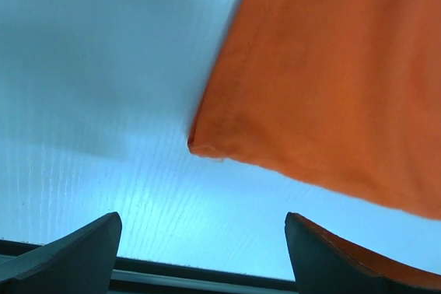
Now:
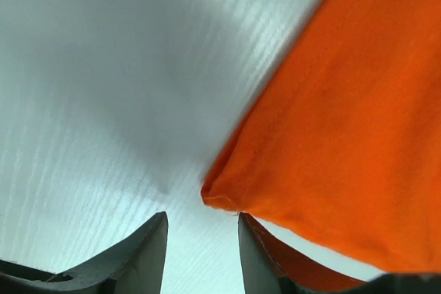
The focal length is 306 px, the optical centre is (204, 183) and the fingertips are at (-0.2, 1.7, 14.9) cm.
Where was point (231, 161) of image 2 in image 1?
[207, 110]
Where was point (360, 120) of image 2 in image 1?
[320, 55]
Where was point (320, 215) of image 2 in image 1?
[301, 153]
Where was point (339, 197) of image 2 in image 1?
[317, 133]
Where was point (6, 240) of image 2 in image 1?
[33, 225]
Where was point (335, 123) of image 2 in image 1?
[298, 60]
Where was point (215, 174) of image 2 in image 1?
[195, 125]
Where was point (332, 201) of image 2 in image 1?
[311, 138]
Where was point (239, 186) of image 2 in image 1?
[219, 133]
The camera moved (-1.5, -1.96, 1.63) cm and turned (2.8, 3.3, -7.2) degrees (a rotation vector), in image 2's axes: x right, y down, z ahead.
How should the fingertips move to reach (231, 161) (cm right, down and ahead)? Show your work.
Same point in image 1: (207, 110)
Lens distortion: small
Corrected for the turn = (207, 110) rotated by (-2.8, -3.3, 7.2) degrees = (198, 125)
Disparity in y = 125 - 161 = -36 px
Pixels from centre = 125 - 183 = -58 px
Depth = (focal length * move down - pixels from centre * move ahead) / disparity = (306 * (-1.96) - (-58) * 1.63) / (-36) = (-599.76 - (-94.54)) / (-36) = -505.22 / (-36) = 14.0 cm
Right of the camera = (x - centre x) * depth / focal length = (231 - 204) * 14.0 / 306 = 1.2 cm
Down from the camera = (y - centre y) * depth / focal length = (161 - 183) * 14.0 / 306 = -1.0 cm
Offset = (right, down, depth) - fingertips = (1.2, -1.0, 14.0) - (-0.2, 1.7, 14.9) = (1.4, -2.7, -0.9) cm
Is that point where the fingertips would close? no
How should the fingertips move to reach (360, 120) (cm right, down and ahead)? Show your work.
Same point in image 1: (320, 55)
Lens distortion: small
Corrected for the turn = (320, 55) rotated by (-2.8, -3.3, 7.2) degrees = (312, 88)
Disparity in x = 312 - 360 = -48 px
Pixels from centre = 312 - 204 = 108 px
Depth = (focal length * move right - pixels from centre * move ahead) / disparity = (306 * (-1.5) - 108 * 1.63) / (-48) = (-459 - 176.04) / (-48) = -635.04 / (-48) = 13.2 cm
Right of the camera = (x - centre x) * depth / focal length = (360 - 204) * 13.2 / 306 = 6.7 cm
Down from the camera = (y - centre y) * depth / focal length = (120 - 183) * 13.2 / 306 = -2.7 cm
Offset = (right, down, depth) - fingertips = (6.7, -2.7, 13.2) - (-0.2, 1.7, 14.9) = (6.9, -4.4, -1.7) cm
Is that point where the fingertips would close? no
